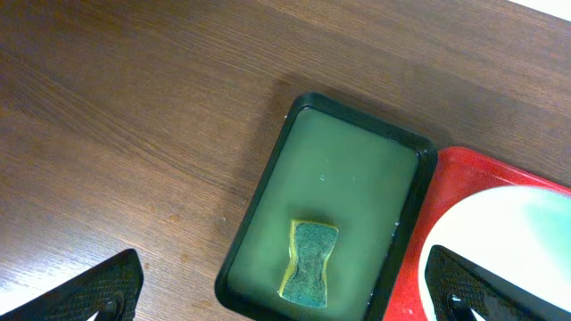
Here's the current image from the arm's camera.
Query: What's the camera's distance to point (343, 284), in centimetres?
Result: 35.3 centimetres
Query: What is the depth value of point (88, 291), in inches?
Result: 2.8 inches
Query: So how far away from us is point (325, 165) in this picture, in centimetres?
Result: 37.9 centimetres
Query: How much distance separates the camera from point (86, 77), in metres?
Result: 0.402 metres
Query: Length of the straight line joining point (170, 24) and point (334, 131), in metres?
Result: 0.283 metres
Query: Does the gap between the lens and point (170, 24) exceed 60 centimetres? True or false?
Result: false
